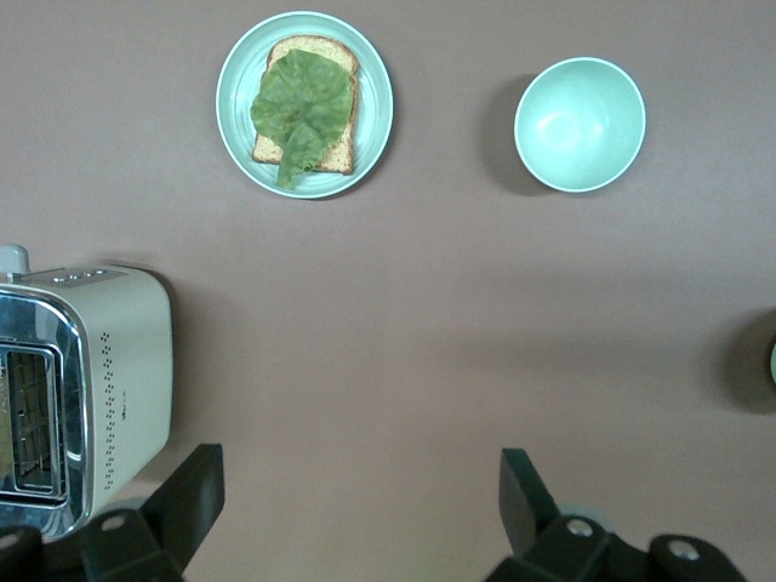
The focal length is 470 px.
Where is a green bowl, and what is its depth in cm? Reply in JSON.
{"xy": [580, 120], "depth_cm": 52.5}
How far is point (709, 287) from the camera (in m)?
0.56
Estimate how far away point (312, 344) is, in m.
0.59
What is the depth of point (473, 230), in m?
0.56
